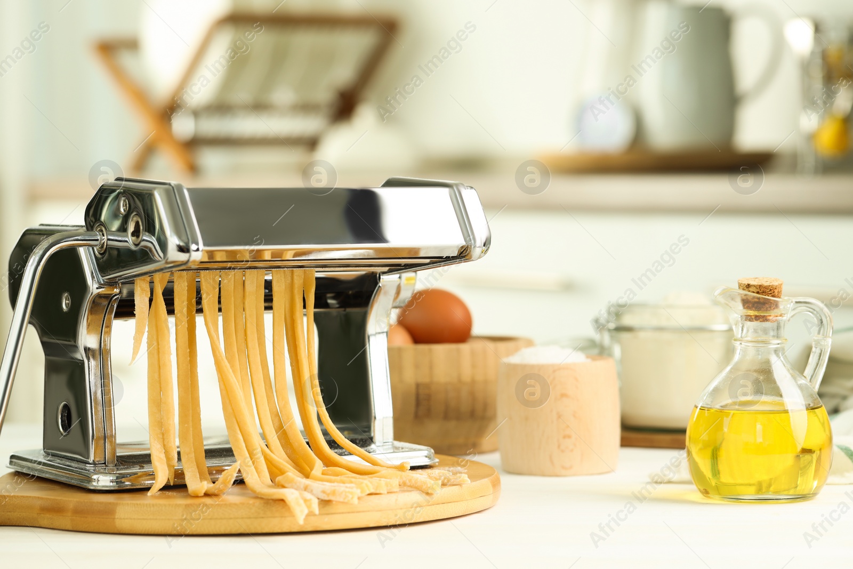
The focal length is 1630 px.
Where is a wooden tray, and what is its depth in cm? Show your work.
Location: (652, 162)
Edges: (544, 162), (772, 155)
Apparent span = √((772 - 544)² + (162 - 155)²) = 228 px
True span ≈ 30.2 cm
Depth = focal length × true span / apparent span = 1630 × 30.2 / 228 = 215.9 cm
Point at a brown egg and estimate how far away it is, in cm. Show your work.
Location: (436, 317)
Edges: (400, 311), (470, 323)
Apparent span = √((470 - 400)² + (323 - 311)²) = 71 px
True span ≈ 5.5 cm
Depth = focal length × true span / apparent span = 1630 × 5.5 / 71 = 126.3 cm
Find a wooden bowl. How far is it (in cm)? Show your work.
Location: (450, 392)
Edges: (396, 439), (524, 338)
Apparent span = √((524 - 396)² + (439 - 338)²) = 163 px
True span ≈ 12.1 cm
Depth = focal length × true span / apparent span = 1630 × 12.1 / 163 = 121.0 cm
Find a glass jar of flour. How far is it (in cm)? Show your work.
Location: (665, 358)
Edges: (629, 426), (703, 297)
Apparent span = √((703 - 629)² + (426 - 297)²) = 149 px
True span ≈ 11.4 cm
Depth = focal length × true span / apparent span = 1630 × 11.4 / 149 = 124.7 cm
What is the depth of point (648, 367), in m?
1.249
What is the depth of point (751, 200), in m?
1.978
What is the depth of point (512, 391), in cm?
114.4
